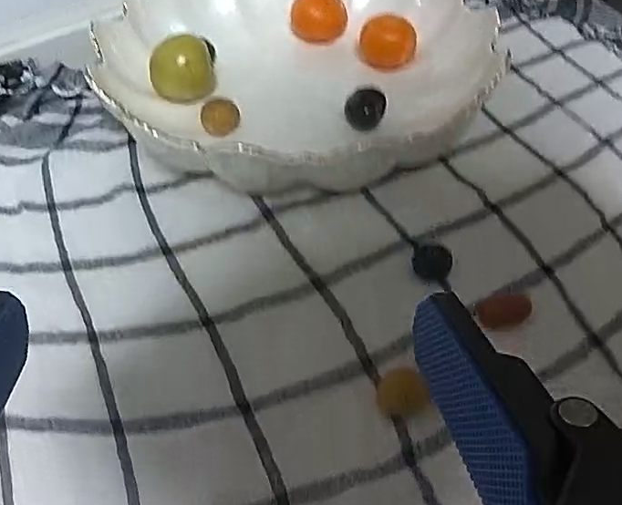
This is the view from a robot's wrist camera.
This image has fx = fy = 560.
The point at [304, 474] vs the point at [62, 84], which is nearer the lens?

the point at [304, 474]

Which has the lower depth value, the point at [11, 25] or the point at [377, 230]?

the point at [377, 230]

Work out how far the point at [317, 5] is from the camera's viewpoint. Round it.

16 in

Find the depth of the point at [129, 87]. Round it.

14 in

Depth to the point at [256, 50], please. Round it.

17 in

Quick check: how far is the point at [129, 87] from the point at [377, 230]? Round it.

8 in

